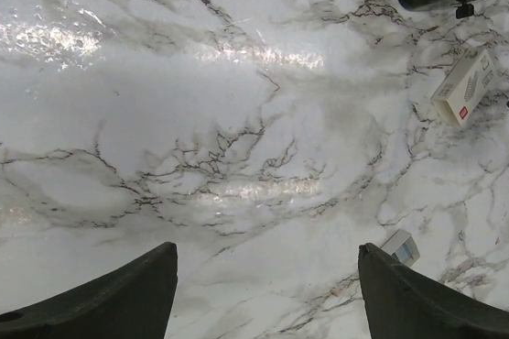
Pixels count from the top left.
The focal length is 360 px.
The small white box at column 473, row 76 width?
1.4 inches
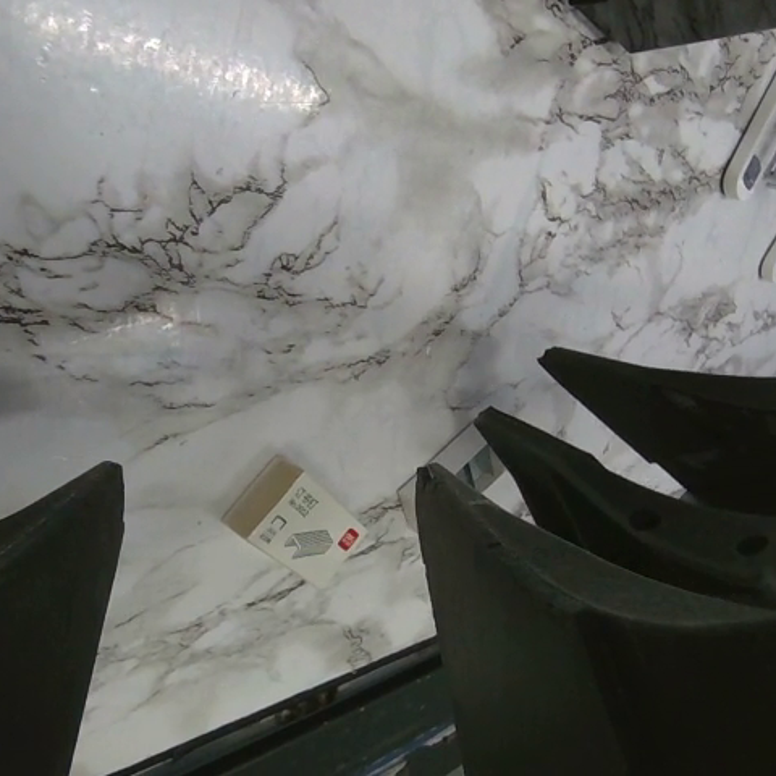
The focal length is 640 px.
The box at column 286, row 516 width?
1.1 inches
